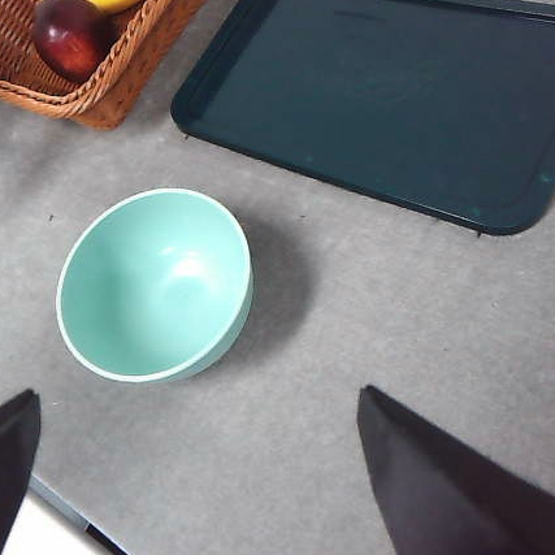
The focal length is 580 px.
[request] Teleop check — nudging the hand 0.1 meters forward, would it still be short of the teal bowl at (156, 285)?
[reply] yes
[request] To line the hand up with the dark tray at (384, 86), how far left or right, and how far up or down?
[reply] right by 0.124 meters, up by 0.042 meters
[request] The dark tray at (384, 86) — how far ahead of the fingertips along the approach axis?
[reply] around 0.307 meters
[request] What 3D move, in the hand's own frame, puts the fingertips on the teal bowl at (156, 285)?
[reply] left by 0.028 meters, down by 0.079 meters, forward by 0.249 meters
